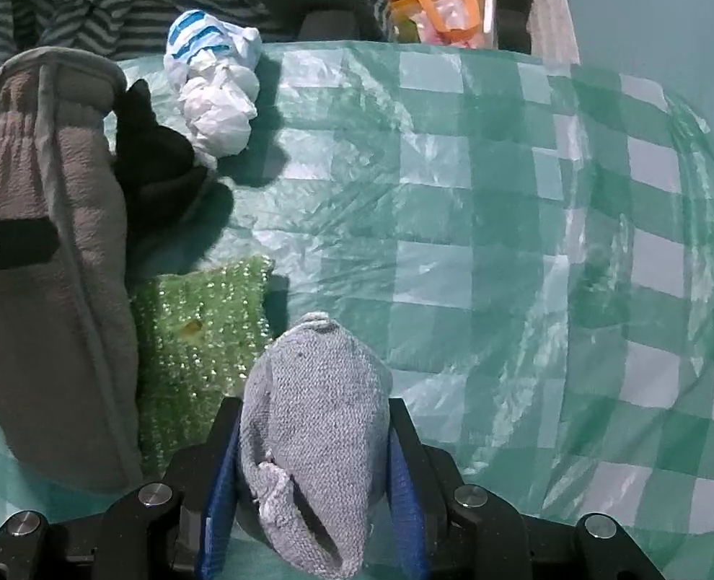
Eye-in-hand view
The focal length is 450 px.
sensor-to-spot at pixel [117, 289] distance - 7 inches
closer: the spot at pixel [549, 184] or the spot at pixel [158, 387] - the spot at pixel [158, 387]
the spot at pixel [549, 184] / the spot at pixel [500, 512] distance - 7 inches
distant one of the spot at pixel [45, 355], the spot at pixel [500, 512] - the spot at pixel [45, 355]
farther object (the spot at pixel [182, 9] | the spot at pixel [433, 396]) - the spot at pixel [182, 9]
